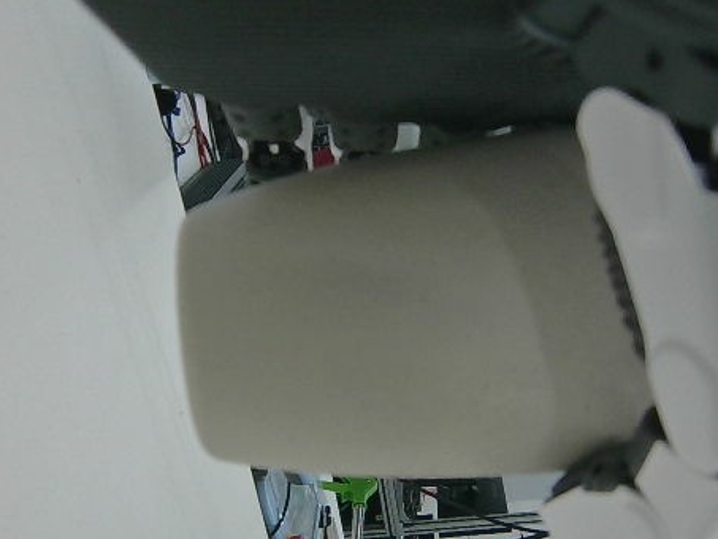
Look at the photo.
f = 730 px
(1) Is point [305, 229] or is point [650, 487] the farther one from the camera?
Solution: Point [305, 229]
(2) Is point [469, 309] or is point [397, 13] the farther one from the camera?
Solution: Point [469, 309]
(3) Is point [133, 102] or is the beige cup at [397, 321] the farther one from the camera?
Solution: Point [133, 102]
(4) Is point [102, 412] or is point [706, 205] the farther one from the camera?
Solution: Point [102, 412]
